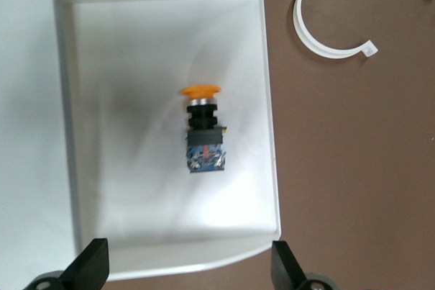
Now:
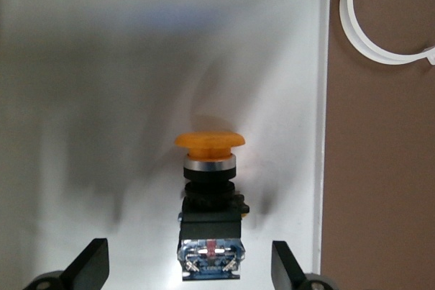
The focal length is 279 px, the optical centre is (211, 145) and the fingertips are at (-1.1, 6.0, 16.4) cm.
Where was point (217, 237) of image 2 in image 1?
[209, 144]
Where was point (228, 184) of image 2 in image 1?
[213, 115]
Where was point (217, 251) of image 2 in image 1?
[209, 153]
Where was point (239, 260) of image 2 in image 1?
[222, 158]
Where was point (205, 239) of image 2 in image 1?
[202, 145]
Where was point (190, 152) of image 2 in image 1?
[190, 96]
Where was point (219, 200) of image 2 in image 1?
[208, 122]
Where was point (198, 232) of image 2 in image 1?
[198, 141]
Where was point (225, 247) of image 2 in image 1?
[214, 151]
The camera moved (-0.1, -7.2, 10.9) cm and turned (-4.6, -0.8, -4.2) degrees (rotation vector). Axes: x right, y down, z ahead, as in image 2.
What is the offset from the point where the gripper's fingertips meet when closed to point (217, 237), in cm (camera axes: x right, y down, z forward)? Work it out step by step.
Match in image 1: (209, 144)
Lens distortion: small
Corrected for the turn = (209, 144) rotated by (4.6, 0.8, 4.2) degrees = (214, 122)
Parallax in y = 122 - 237 = -115 px
Pixels from centre = 122 - 145 = -23 px
Depth = (focal length * move down - pixels from centre * move ahead) / parallax = (279 * (-7.2) - (-23) * 10.9) / (-115) = (-2008.8 - (-250.7)) / (-115) = -1758.1 / (-115) = 15.3 cm
Right of the camera = (x - centre x) * depth / focal length = (217 - 211) * 15.3 / 279 = 0.3 cm
Down from the camera = (y - centre y) * depth / focal length = (237 - 145) * 15.3 / 279 = 5.0 cm
From the fingertips = (right, down, depth) - fingertips = (0.3, 5.0, 15.3) - (-1.1, 6.0, 16.4) = (1.4, -1.0, -1.1) cm
Between the fingers? maybe
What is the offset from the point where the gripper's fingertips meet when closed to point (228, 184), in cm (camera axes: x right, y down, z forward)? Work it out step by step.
Match in image 1: (213, 115)
Lens distortion: small
Corrected for the turn = (213, 115) rotated by (4.6, 0.8, 4.2) degrees = (220, 92)
Parallax in y = 92 - 184 = -92 px
Pixels from centre = 92 - 145 = -53 px
Depth = (focal length * move down - pixels from centre * move ahead) / parallax = (279 * (-7.2) - (-53) * 10.9) / (-92) = (-2008.8 - (-577.7)) / (-92) = -1431.1 / (-92) = 15.6 cm
Right of the camera = (x - centre x) * depth / focal length = (228 - 211) * 15.6 / 279 = 1.0 cm
Down from the camera = (y - centre y) * depth / focal length = (184 - 145) * 15.6 / 279 = 2.2 cm
From the fingertips = (right, down, depth) - fingertips = (1.0, 2.2, 15.6) - (-1.1, 6.0, 16.4) = (2.1, -3.8, -0.8) cm
Between the fingers? no
